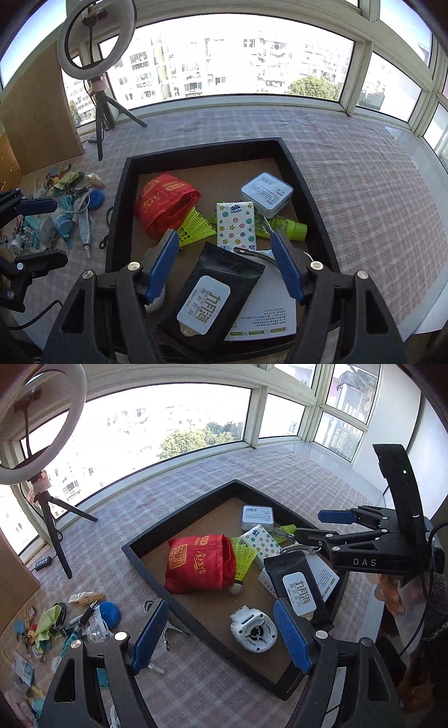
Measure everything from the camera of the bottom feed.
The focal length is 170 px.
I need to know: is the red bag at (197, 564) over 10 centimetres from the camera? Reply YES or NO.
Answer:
YES
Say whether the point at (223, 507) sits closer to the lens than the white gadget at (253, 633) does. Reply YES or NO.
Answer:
NO
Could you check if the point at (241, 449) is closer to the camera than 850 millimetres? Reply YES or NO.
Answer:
YES
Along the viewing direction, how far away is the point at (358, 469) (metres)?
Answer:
0.850 metres
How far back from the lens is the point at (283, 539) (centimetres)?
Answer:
35.8 centimetres
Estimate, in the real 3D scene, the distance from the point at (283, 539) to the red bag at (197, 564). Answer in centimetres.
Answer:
20.2 centimetres
